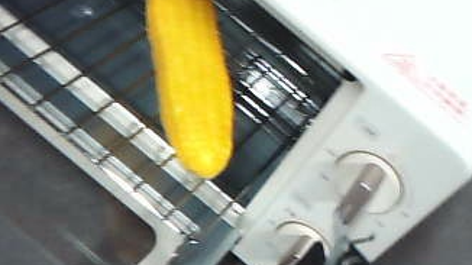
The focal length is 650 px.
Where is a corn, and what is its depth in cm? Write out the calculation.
Location: (193, 80)
Edge pixels: (155, 81), (226, 69)
Span in pixels = √((226 − 155)² + (81 − 69)²) = 72 px
Real span ≈ 4.0 cm
Distance from the camera = focal length × real span ÷ span in pixels = 650 × 4.0 ÷ 72 = 36.1 cm
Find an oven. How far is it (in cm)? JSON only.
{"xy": [41, 229], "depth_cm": 39.3}
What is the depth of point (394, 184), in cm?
31.6
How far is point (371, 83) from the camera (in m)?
0.293
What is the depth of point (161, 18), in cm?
37.2
